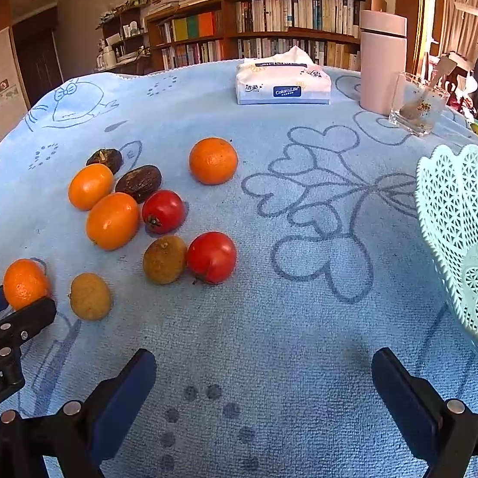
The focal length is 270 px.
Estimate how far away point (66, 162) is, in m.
0.250
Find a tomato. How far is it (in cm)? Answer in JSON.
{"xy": [210, 257], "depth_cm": 13.5}
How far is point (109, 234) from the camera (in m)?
0.150
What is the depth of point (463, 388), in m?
0.103
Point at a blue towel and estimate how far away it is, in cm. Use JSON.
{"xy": [263, 443], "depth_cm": 9.9}
